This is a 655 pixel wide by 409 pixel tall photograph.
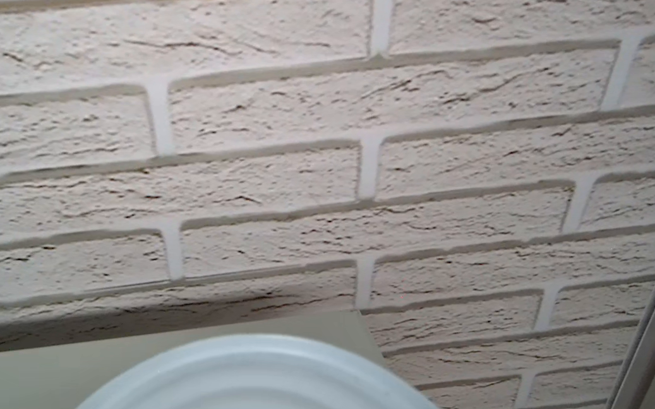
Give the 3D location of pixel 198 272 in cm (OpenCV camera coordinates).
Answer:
(-10.0, 4.9, 31.1)

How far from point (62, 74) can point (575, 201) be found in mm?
383

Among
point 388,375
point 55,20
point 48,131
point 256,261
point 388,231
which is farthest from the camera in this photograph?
point 388,231

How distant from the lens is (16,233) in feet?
0.844

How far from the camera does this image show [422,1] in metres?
0.284

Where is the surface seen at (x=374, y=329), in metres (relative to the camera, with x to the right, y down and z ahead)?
(0.037, 0.103, 0.381)

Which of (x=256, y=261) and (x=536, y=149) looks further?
(x=536, y=149)

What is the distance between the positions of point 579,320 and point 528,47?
9.81 inches

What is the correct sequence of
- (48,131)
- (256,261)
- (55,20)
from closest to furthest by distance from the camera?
(55,20) < (48,131) < (256,261)

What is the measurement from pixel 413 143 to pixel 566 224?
0.155 m

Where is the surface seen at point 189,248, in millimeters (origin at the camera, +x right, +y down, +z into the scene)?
(-104, 31, 301)

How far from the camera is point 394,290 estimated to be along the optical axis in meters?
0.369

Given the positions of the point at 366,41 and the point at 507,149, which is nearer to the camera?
the point at 366,41

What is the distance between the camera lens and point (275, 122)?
28.5 centimetres

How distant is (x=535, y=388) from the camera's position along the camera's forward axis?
46.2cm

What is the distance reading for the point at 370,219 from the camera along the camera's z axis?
1.103 feet

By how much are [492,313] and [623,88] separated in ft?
0.603

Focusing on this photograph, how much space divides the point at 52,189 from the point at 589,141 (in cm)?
38.5

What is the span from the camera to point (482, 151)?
340 mm

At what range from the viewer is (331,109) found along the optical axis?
0.961ft

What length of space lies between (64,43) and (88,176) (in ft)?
0.255

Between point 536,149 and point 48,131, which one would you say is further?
point 536,149

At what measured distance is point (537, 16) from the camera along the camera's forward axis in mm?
311
